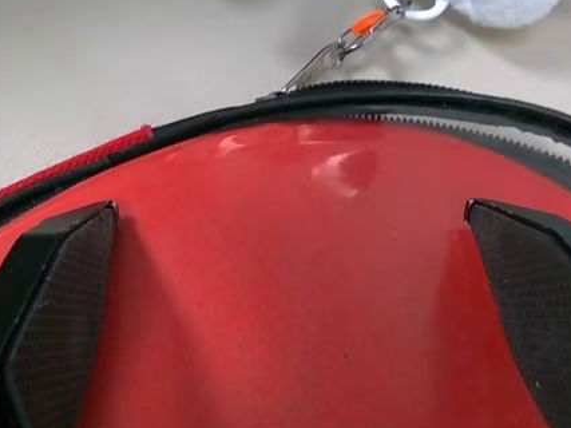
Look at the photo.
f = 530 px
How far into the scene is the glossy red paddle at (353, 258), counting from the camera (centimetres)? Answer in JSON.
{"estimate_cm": 10.8}
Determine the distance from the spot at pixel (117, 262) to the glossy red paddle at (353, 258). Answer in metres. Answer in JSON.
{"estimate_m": 0.047}
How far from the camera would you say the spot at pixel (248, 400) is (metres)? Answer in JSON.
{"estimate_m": 0.093}
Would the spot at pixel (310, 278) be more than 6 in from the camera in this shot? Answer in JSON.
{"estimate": false}
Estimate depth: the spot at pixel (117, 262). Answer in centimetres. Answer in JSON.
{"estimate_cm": 10.2}
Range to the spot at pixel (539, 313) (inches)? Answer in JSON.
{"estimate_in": 3.3}
